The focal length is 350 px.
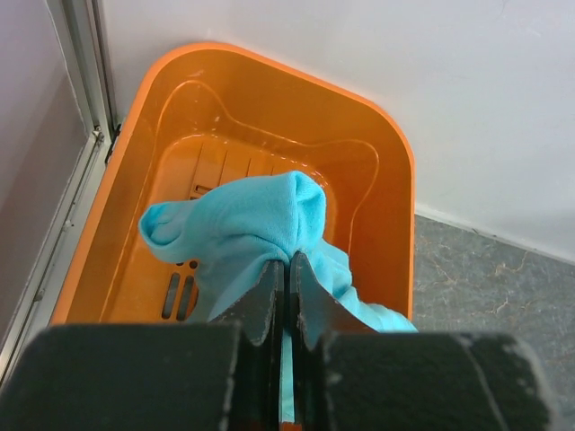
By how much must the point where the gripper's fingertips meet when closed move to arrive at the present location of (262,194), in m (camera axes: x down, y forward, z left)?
(-0.029, 0.005, 0.011)

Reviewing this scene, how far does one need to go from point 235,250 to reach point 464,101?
0.312 metres

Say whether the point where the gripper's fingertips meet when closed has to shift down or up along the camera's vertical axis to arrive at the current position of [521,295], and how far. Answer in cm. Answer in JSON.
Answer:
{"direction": "down", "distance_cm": 12.2}

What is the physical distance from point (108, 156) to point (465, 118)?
1.408ft

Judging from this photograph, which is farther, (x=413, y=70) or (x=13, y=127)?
(x=413, y=70)

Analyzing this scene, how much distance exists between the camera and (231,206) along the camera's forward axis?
0.517 ft

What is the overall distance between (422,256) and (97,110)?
1.634 feet

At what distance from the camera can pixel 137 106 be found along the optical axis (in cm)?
28.2

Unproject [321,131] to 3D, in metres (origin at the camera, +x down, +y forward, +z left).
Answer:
(-0.102, 0.422, -0.034)

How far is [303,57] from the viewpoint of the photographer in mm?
331

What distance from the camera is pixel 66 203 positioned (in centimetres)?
41.5

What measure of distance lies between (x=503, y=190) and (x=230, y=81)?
1.336ft

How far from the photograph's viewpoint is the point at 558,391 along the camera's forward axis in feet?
1.938

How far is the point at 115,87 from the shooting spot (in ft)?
1.288

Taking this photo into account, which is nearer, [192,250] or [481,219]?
[192,250]

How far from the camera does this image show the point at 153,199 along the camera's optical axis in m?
0.408

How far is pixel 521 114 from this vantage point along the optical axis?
35.9 centimetres

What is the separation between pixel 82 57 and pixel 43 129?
7.8 cm

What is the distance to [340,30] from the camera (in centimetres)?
29.8

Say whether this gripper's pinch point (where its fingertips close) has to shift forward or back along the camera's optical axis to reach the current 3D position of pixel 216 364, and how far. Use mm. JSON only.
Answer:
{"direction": "back", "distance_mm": 117}

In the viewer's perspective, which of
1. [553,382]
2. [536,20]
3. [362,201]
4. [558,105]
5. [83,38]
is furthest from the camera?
[553,382]

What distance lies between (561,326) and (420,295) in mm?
323

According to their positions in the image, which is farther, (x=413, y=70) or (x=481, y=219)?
(x=481, y=219)

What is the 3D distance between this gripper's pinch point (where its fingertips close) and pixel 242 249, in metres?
0.020

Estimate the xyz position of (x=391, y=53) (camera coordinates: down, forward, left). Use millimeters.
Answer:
(-146, 312, -88)

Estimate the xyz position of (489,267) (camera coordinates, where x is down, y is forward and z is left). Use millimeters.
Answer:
(87, 611, -343)

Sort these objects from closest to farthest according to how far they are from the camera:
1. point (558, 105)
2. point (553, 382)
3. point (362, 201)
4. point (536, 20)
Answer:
point (536, 20)
point (558, 105)
point (362, 201)
point (553, 382)
